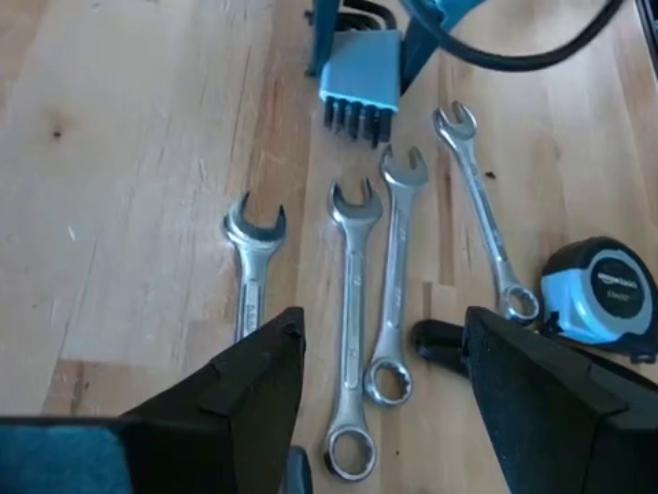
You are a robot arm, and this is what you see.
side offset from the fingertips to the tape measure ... Right by 12 cm
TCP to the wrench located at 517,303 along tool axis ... 13 cm
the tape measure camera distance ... 23 cm
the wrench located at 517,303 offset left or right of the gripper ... Right by 8 cm
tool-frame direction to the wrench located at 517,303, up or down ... Down
